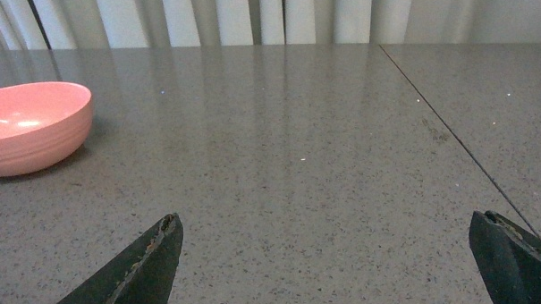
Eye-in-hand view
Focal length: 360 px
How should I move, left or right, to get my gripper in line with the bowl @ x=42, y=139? left
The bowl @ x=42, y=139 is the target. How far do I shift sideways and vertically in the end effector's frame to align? 0.212 m left, 0.076 m down
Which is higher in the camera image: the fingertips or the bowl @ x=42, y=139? the bowl @ x=42, y=139
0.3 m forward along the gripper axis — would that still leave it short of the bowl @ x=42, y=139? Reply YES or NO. NO
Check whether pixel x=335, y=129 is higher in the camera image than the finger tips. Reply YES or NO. YES
